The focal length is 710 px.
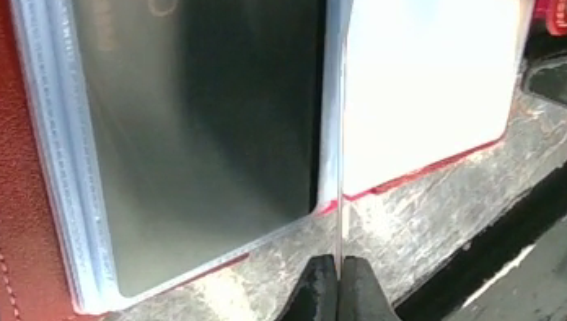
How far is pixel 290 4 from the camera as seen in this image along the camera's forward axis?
151 millimetres

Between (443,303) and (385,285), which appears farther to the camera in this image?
(443,303)

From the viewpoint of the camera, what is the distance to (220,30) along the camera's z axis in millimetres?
145

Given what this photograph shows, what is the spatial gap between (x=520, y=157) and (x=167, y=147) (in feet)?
0.493

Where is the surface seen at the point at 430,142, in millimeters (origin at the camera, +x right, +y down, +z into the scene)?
(43, -5, 200)

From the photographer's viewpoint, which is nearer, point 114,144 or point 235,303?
point 114,144

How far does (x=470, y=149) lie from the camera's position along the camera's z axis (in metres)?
0.214

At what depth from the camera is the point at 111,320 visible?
0.170m

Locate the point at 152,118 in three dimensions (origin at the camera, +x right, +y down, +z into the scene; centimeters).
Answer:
(-2.6, -0.8, 14.5)

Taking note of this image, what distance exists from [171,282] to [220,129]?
0.130 ft

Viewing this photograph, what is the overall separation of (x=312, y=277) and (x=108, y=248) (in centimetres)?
4.9

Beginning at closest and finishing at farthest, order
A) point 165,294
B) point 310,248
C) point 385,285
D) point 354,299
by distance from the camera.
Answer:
1. point 354,299
2. point 165,294
3. point 310,248
4. point 385,285

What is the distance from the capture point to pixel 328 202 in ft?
0.631

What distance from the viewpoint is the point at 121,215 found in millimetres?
151

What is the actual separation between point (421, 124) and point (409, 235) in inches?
2.04

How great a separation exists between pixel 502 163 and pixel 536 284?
0.305 feet

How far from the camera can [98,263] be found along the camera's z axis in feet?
0.500

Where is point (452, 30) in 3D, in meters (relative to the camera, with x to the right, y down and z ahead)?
(0.044, -0.034, 0.182)

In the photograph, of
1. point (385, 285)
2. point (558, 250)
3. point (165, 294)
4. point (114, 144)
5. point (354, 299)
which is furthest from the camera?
point (558, 250)

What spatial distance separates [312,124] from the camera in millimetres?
171

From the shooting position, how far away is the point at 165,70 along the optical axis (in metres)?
0.142

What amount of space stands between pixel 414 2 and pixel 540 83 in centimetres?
6.1

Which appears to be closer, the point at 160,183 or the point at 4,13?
the point at 4,13
